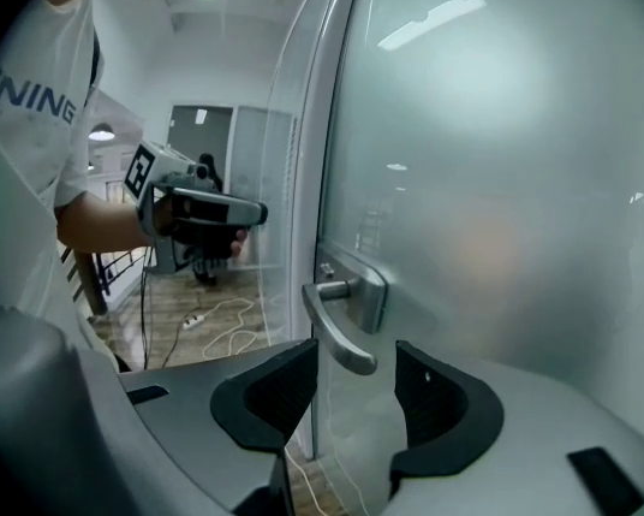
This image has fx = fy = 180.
From the viewpoint of this photo, the point at (298, 175) is 11 inches away.
In this image, the depth of the point at (455, 175) is roughly 4 inches.
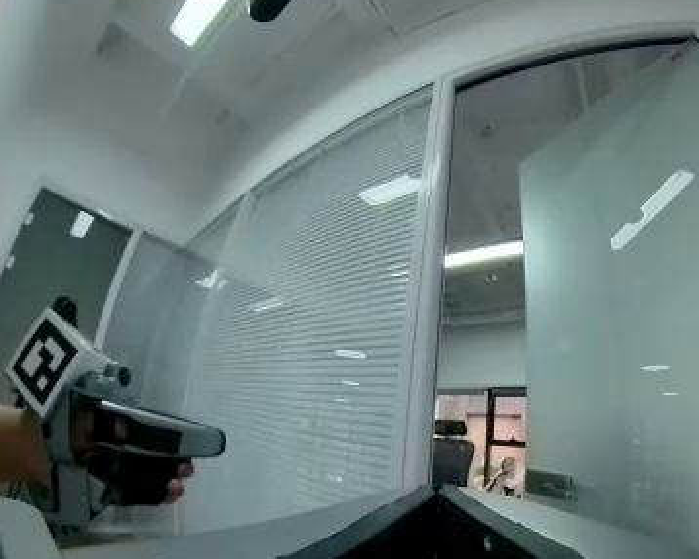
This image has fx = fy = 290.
From the viewpoint of this photo, the point at (315, 245) is 40 inches away.
In this image, the depth of the point at (633, 143) is roughly 19 inches.
